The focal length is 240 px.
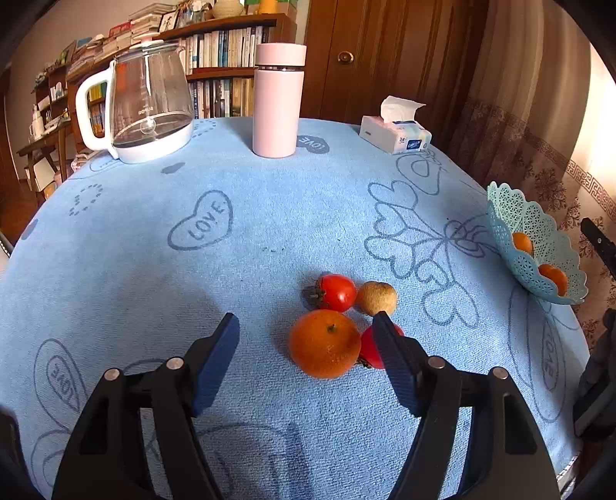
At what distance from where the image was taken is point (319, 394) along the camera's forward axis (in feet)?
0.384

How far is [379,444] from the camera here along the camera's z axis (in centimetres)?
9.6

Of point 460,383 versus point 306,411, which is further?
point 306,411

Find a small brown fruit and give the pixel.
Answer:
(377, 298)

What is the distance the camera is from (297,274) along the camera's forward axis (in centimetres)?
17.6

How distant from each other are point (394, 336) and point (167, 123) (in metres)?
0.367

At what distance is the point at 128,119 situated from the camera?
0.732 ft

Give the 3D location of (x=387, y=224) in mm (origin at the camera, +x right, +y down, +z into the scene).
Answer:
(83, -30, 231)

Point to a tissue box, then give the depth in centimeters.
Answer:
[396,132], 34.7 centimeters

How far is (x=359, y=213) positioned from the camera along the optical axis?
23.7 centimetres

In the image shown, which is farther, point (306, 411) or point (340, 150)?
point (340, 150)

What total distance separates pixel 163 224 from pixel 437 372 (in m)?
0.228

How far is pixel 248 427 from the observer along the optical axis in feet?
0.323

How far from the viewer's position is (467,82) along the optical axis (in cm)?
70.0

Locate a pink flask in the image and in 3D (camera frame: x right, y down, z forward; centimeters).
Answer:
(278,100), at (-3.4, -18.8, 24.7)

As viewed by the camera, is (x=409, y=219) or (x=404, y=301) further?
(x=409, y=219)

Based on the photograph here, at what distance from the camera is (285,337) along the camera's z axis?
0.459 ft

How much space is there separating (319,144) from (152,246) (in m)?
0.295

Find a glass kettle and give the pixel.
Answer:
(148, 104)

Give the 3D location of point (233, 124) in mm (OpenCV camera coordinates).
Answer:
(-135, -244, 385)

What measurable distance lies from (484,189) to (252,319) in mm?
947
